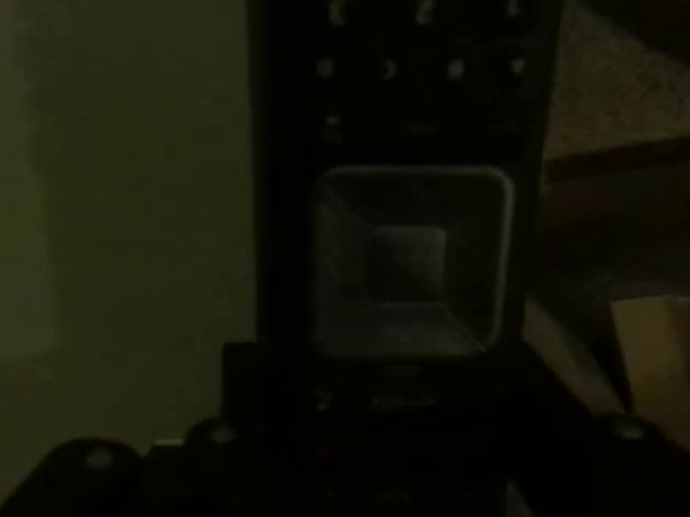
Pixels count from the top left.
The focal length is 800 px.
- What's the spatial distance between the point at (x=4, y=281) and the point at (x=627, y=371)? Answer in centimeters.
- About 41.3 centimeters, straight-line.
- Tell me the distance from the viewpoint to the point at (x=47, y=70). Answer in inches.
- It's about 5.5 inches away.
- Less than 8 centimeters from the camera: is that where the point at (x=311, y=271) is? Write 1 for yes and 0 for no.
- 0
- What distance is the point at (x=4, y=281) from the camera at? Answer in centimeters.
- Around 14.8 centimeters.
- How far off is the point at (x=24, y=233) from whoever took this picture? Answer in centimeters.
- Depth: 14.6 centimeters.
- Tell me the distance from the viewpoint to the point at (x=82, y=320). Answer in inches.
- Maybe 6.0 inches.
